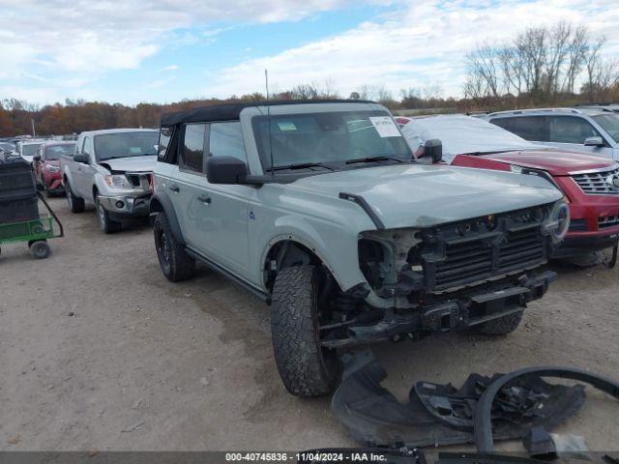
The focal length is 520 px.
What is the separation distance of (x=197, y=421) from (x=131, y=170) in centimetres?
671

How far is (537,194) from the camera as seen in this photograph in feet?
11.3

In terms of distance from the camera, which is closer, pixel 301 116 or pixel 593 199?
pixel 301 116

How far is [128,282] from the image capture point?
658 cm

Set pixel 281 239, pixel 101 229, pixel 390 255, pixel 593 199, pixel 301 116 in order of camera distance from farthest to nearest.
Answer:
pixel 101 229, pixel 593 199, pixel 301 116, pixel 281 239, pixel 390 255

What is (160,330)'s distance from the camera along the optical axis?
4996mm

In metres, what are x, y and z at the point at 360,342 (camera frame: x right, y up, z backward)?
(0.30, -0.65, -3.03)

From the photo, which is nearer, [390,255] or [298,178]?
[390,255]

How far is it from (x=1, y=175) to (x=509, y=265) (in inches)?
292

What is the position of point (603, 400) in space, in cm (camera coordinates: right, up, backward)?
(189, -109, -334)

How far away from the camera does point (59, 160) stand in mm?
13586

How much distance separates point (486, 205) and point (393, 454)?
154 centimetres

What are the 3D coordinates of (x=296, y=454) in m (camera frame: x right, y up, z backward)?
(-0.08, -1.29, -3.00)

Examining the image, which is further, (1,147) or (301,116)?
(1,147)

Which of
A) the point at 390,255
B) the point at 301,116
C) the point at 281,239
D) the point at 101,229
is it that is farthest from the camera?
the point at 101,229

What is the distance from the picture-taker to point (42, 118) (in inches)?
2689

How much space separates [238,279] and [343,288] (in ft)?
5.74

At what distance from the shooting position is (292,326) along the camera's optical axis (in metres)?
3.26

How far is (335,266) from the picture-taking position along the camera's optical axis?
3086 millimetres

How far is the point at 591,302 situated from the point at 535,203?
2.31 metres

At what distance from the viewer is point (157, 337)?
15.8 ft

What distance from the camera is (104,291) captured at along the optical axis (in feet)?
20.6

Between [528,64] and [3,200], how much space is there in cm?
3856
